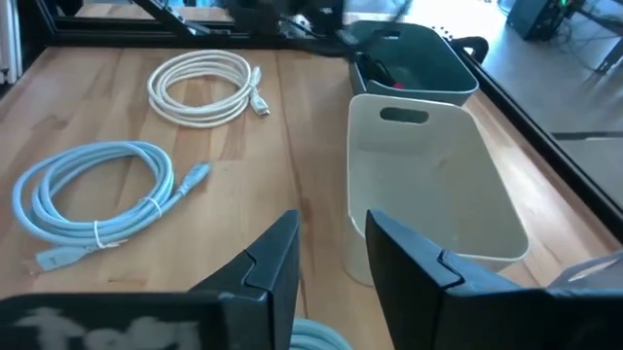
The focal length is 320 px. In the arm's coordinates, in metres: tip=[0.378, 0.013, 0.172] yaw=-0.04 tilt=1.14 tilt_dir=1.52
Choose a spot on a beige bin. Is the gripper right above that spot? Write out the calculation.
Beige bin: pixel (427, 185)
Spot straight below the gripper: below the picture
Error right in the picture ≈ 0.137 m
Error up in the picture ≈ 0.197 m
Picture right, in the arm's axes = (cos(yaw), sin(yaw)) = (cos(-0.04), sin(-0.04)) = (0.999, -0.040)
Picture up, in the arm's axes = (-sin(yaw), cos(yaw)) = (0.040, 0.999)
Move = error right × picture right + error up × picture up = 0.137 × (0.999, -0.040) + 0.197 × (0.040, 0.999) = (0.145, 0.191) m
New position = tip + move = (0.378, 0.013) + (0.145, 0.191) = (0.523, 0.204) m
Distance to move = √(0.145² + 0.191²) = 0.240 m
Lined up (within 0.02 m)? 0.240 ≥ 0.02, so no
